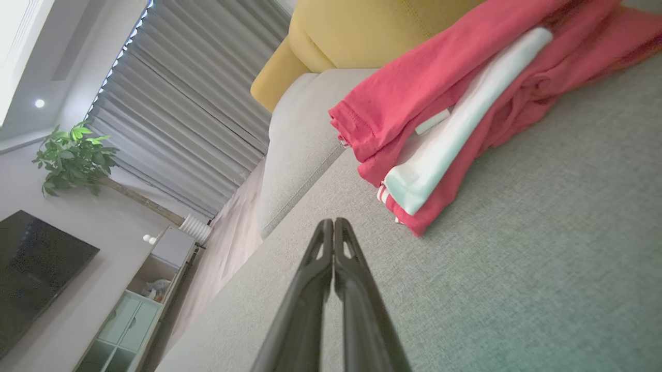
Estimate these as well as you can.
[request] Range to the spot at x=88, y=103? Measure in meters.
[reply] 3.053 m
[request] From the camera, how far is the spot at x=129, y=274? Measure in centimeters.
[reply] 247.3 cm
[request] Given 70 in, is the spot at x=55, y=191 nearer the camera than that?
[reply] no
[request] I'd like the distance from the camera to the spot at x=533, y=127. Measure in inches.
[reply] 6.5 in
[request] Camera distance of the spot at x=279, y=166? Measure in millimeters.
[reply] 766 mm
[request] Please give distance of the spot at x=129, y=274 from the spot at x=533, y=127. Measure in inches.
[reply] 127.2 in
